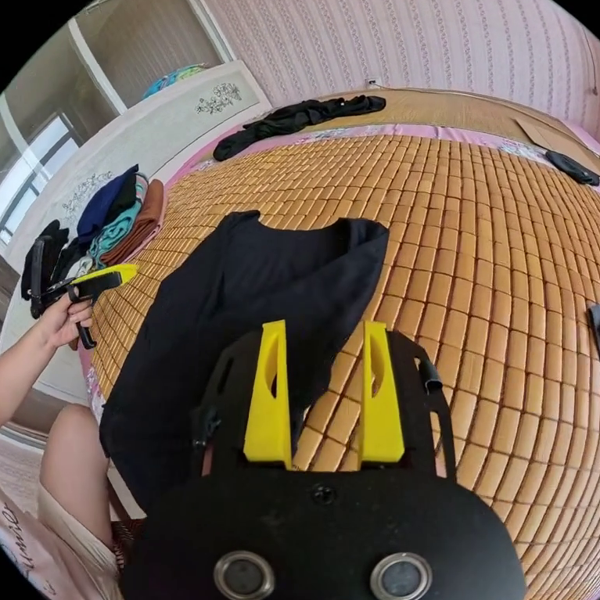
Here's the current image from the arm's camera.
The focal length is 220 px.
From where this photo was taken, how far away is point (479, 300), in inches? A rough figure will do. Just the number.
7
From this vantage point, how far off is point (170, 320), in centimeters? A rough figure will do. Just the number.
33
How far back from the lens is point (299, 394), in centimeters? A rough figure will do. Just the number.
20
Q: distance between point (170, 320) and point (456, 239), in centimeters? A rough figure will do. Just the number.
45
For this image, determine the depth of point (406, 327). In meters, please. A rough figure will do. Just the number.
0.21
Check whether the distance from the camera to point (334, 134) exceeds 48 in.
No.
